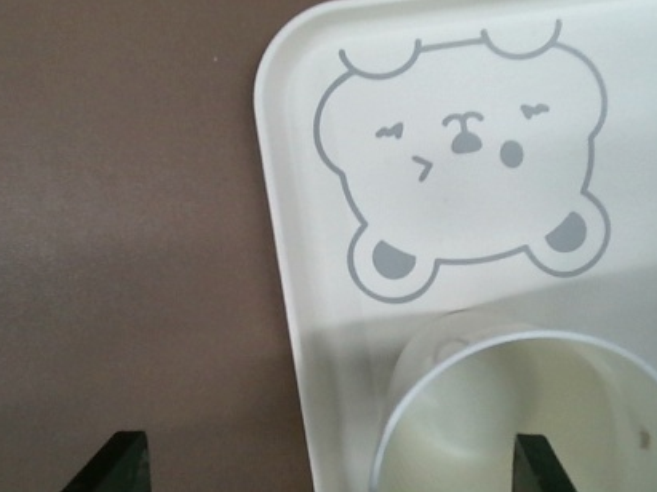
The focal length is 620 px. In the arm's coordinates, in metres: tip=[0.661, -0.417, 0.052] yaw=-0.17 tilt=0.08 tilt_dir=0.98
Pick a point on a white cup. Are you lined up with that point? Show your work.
White cup: at (480, 379)
Spot straight below the gripper: (335, 407)
Offset right in the picture ≈ 0.051 m
Offset up in the picture ≈ 0.009 m
Picture right, in the arm's axes = (cos(yaw), sin(yaw)) = (cos(-0.17), sin(-0.17)) = (0.986, -0.169)
Picture up, in the arm's axes = (-sin(yaw), cos(yaw)) = (0.169, 0.986)
Move = offset right × picture right + offset up × picture up = 0.051 × (0.986, -0.169) + 0.009 × (0.169, 0.986) = (0.052, 0.000) m
Target = tip + move = (0.661, -0.417) + (0.052, 0.000) = (0.713, -0.417) m
Distance to move = √(0.052² + 0.000²) = 0.052 m
Lined up (within 0.02 m)? 0.052 ≥ 0.02, so no
